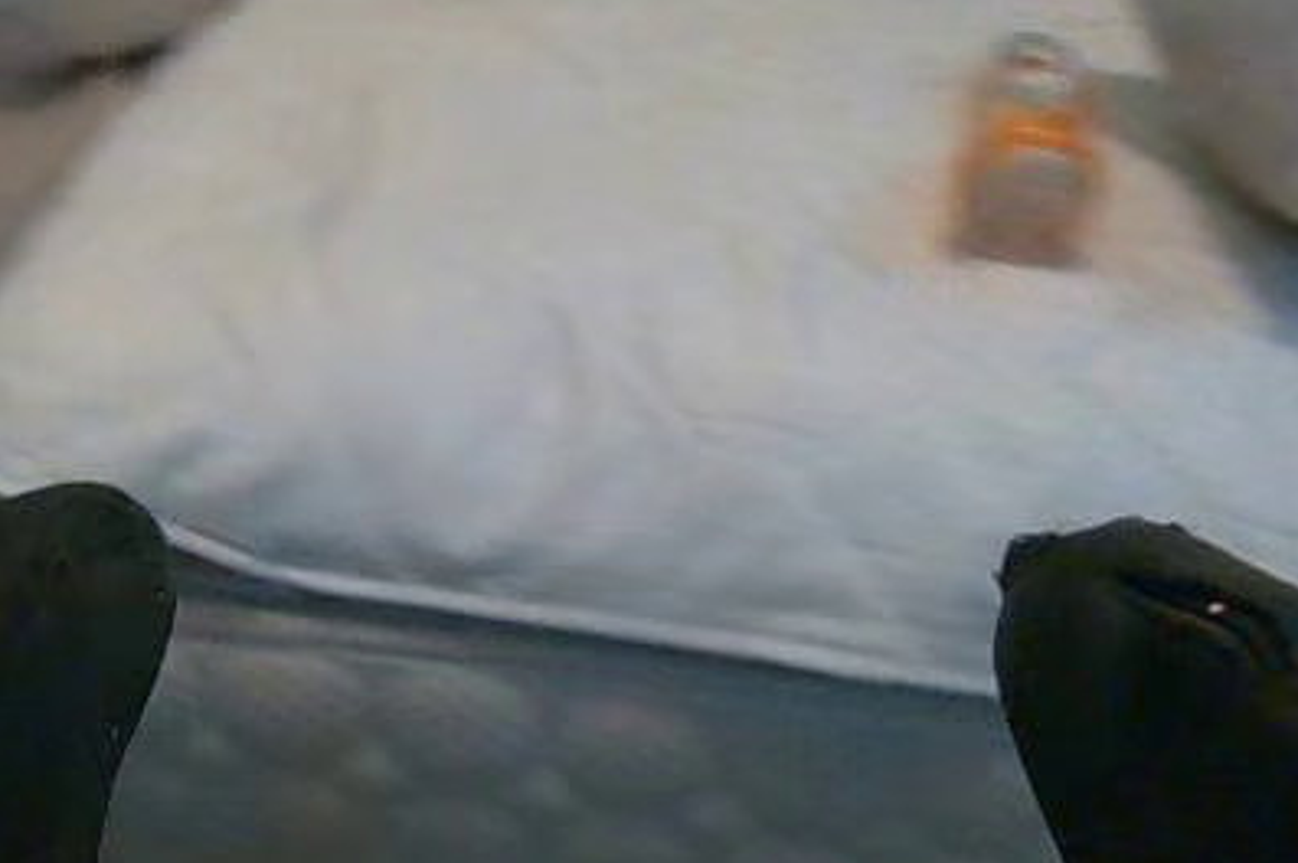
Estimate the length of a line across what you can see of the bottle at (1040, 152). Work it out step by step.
Physical size ≈ 5.3 cm
Endpoints: (967, 138), (1099, 164)
Size in pixels = √((1099 - 967)² + (164 - 138)²) = 135 px
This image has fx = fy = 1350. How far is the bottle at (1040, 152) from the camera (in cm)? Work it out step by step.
Distance from the camera = focal length · physical size / size in pixels = 1350 · 5.3 / 135 = 53.0 cm
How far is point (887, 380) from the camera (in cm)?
51.8
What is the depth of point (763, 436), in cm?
50.7
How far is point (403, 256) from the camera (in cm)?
57.9
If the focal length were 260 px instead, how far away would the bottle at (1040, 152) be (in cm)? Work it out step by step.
Distance from the camera = focal length · physical size / size in pixels = 260 · 5.3 / 135 = 10.2 cm
